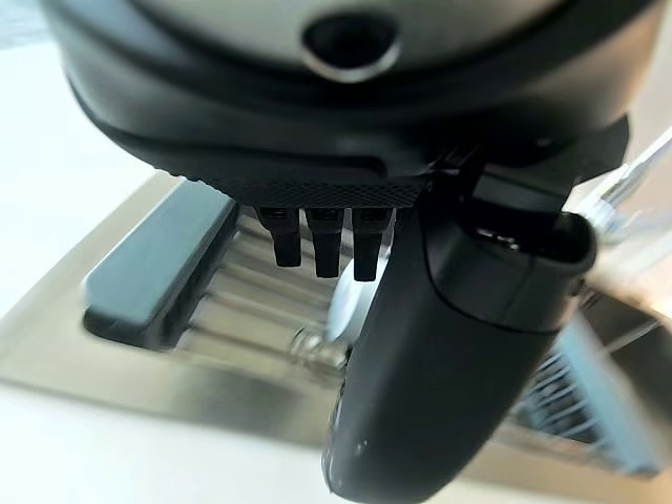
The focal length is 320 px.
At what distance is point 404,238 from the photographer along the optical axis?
0.066 m

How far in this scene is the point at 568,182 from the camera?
5.7 cm

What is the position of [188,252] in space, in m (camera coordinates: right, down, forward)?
(-0.097, -0.008, 0.189)

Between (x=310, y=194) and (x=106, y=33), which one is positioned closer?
(x=106, y=33)

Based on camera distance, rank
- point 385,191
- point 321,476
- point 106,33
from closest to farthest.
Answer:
1. point 106,33
2. point 385,191
3. point 321,476

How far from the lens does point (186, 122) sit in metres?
0.053

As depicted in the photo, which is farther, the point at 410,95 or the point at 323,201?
the point at 323,201

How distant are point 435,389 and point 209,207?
20.3 cm

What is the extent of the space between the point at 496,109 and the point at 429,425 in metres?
0.063

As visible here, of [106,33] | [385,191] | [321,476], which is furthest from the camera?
[321,476]

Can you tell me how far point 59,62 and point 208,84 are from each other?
0.338 metres

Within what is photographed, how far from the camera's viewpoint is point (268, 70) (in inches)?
1.84

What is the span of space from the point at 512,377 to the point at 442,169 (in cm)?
4.2

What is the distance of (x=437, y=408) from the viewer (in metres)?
0.067

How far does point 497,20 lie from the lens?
1.57 inches

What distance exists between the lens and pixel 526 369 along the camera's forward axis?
0.198 feet

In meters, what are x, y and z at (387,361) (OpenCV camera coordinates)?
(0.008, 0.021, 0.069)

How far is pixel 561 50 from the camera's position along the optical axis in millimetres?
42

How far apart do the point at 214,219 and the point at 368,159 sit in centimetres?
18.3

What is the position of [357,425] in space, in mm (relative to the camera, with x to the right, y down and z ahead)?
(2, 40, 79)

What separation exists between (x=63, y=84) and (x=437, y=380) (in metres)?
0.346

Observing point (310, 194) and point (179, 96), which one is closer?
point (179, 96)

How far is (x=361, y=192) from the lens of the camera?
80 mm
